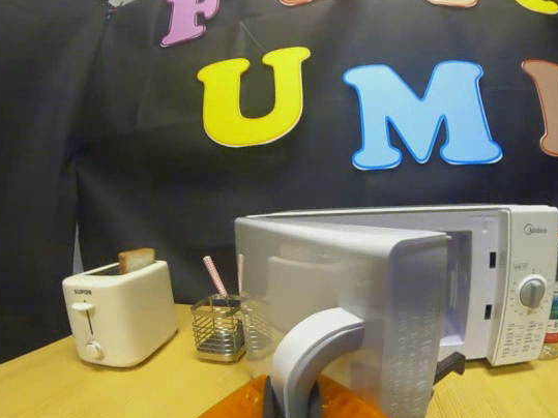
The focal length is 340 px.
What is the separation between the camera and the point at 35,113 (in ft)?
2.61

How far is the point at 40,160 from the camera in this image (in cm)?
82.0

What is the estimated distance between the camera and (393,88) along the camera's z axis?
72.1cm

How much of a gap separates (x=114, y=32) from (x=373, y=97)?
97.8 centimetres

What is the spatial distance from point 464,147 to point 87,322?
2.666ft

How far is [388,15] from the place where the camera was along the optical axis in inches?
29.21

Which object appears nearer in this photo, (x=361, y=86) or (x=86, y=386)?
(x=86, y=386)

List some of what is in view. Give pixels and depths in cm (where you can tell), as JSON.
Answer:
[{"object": "microwave door", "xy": [360, 312]}, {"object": "table", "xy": [34, 417], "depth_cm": 24.5}, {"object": "door handle", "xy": [293, 358]}]

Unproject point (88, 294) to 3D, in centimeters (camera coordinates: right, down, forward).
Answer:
(-26.0, 12.5, 39.5)

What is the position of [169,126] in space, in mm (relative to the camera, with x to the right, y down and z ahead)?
(-300, -264, 877)

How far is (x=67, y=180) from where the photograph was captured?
906 mm

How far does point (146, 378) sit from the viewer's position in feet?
1.28

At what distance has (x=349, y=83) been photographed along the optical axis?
0.75m

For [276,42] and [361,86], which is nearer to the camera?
[361,86]

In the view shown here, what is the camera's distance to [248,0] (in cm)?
87.2

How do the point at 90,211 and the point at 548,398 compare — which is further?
the point at 90,211

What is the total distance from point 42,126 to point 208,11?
25.67 inches

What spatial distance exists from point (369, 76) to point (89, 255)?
97.4 centimetres
